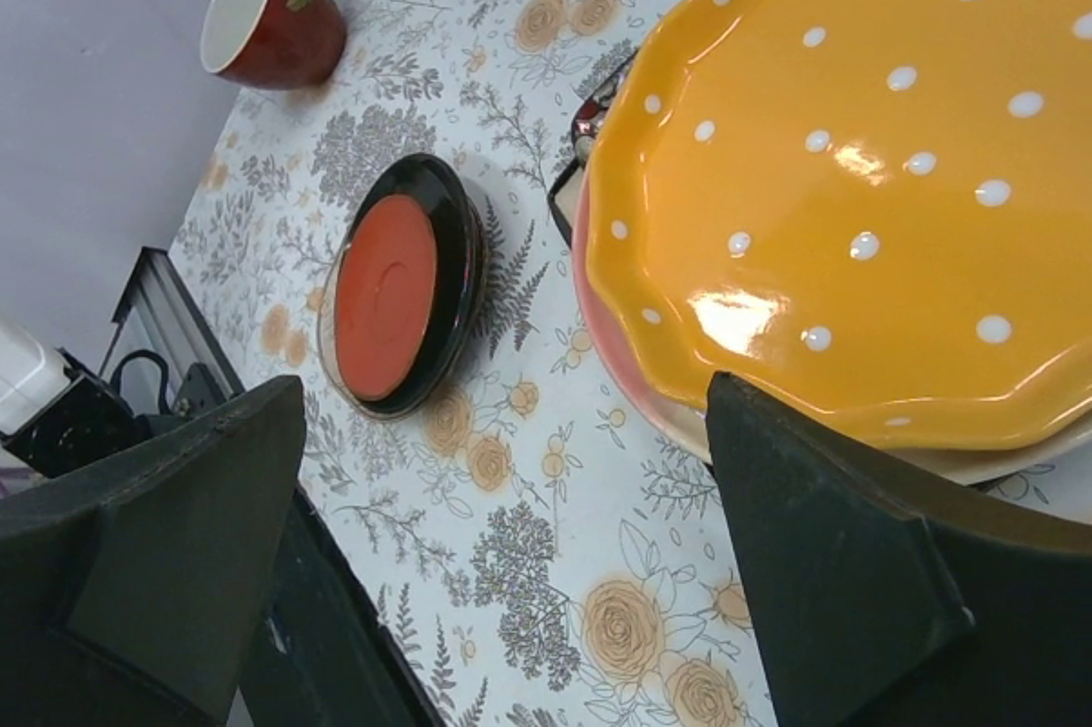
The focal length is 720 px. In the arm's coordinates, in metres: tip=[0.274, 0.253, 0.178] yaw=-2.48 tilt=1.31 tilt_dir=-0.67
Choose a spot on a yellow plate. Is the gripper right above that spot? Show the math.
Yellow plate: at (840, 174)
Where the gripper would land: (803, 463)
Gap right in the picture ≈ 0.044 m
Gap up in the picture ≈ 0.080 m
Picture right, in the arm's axes = (cos(yaw), sin(yaw)) = (cos(-2.48), sin(-2.48)) = (-0.789, -0.614)
Picture up, in the arm's axes = (-sin(yaw), cos(yaw)) = (0.614, -0.789)
Move = gap right × picture right + gap up × picture up = 0.044 × (-0.789, -0.614) + 0.080 × (0.614, -0.789) = (0.014, -0.090) m
New position = tip + move = (0.274, 0.253) + (0.014, -0.090) = (0.288, 0.163) m
Length of the move = √(0.014² + (-0.090)²) = 0.091 m
Lined up (within 0.02 m)? 0.091 ≥ 0.02, so no
